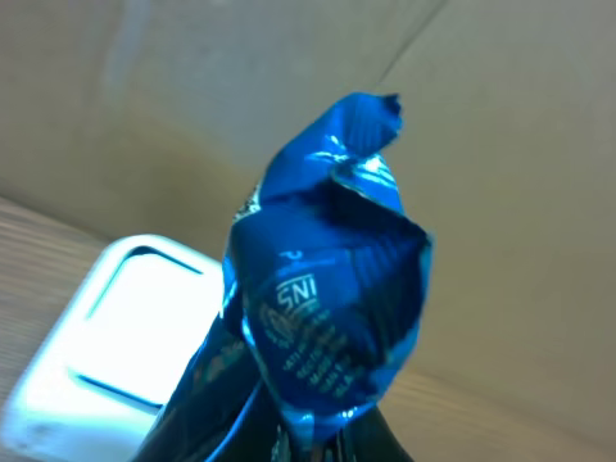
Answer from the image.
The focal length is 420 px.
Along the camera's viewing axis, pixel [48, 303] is 28.8 cm out.
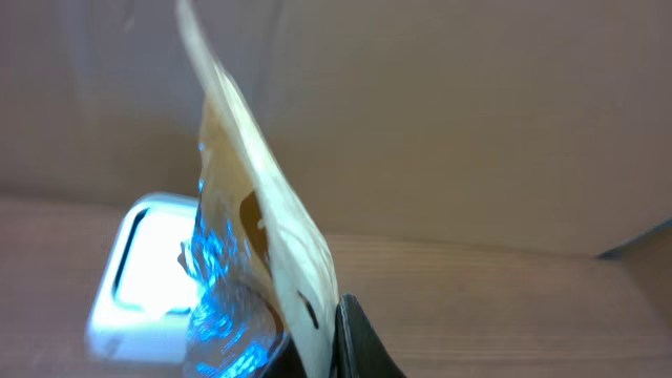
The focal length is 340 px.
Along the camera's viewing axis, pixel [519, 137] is 36.3 cm out.
